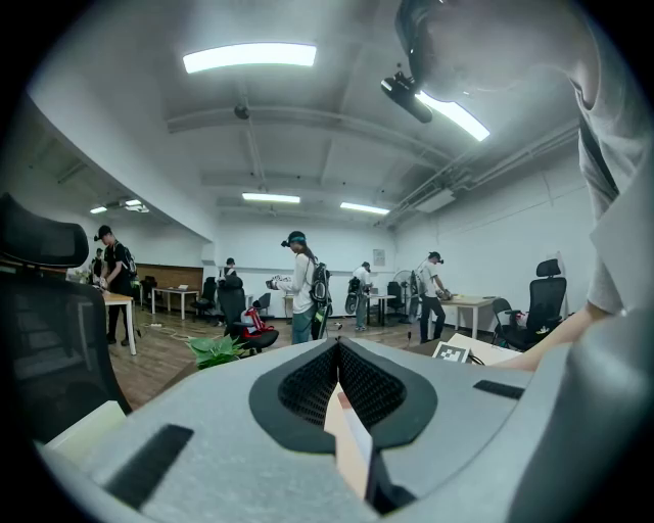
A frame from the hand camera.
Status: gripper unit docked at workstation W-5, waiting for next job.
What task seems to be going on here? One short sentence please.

Several people wearing head-mounted gear and backpacks seem to be doing handling tasks at tables, while the gripper holds a thin, flat piece.

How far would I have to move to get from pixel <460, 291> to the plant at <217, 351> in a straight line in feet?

12.9 feet

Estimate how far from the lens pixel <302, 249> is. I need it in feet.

5.1 feet

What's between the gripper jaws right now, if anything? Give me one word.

Cardboard

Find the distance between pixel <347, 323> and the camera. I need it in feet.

12.6 feet

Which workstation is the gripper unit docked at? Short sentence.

The gripper unit is docked at workstation W-5.

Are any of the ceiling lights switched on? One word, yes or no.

Yes

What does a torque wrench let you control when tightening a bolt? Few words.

The tightening torque applied

